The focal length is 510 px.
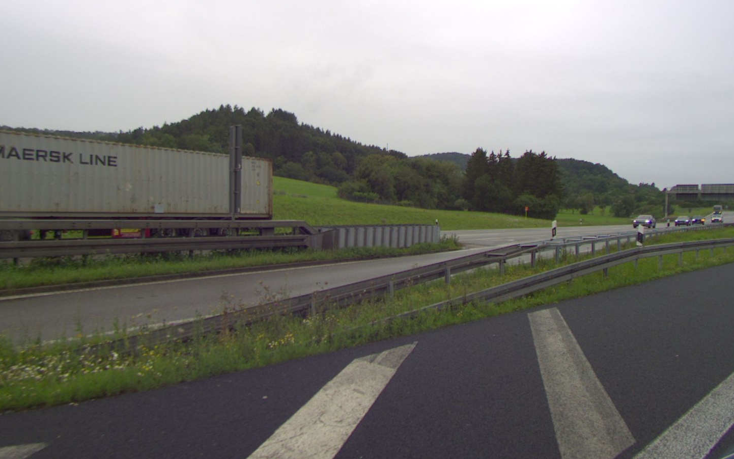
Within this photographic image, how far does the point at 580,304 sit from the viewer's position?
29.4 feet

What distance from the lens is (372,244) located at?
17.7 m

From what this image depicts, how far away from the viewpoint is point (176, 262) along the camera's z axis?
38.8 ft

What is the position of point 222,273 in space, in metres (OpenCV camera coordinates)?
(-3.44, 1.02, 11.79)

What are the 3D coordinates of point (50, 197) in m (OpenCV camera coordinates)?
(-10.27, -0.97, 15.52)

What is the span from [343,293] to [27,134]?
13.0 meters

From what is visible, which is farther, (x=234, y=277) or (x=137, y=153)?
(x=137, y=153)

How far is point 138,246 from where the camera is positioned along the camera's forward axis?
11.3 m

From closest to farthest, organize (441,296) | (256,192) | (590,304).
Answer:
1. (441,296)
2. (590,304)
3. (256,192)

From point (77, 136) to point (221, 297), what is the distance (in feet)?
36.2

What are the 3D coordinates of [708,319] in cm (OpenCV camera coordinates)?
(500, 127, 796)

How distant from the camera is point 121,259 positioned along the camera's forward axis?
1161 cm

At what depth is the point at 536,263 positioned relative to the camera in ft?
44.5

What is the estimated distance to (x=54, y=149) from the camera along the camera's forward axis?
51.2 ft

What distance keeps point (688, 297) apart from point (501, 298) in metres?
3.79

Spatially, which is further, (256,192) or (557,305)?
(256,192)

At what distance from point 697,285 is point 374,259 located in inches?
328

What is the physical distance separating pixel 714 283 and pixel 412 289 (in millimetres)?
8062

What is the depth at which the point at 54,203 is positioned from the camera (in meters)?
15.6

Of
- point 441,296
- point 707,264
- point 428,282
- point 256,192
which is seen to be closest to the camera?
point 441,296

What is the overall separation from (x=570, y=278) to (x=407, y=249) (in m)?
7.89

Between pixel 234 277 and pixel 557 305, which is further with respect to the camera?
pixel 234 277

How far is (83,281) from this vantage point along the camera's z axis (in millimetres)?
9643
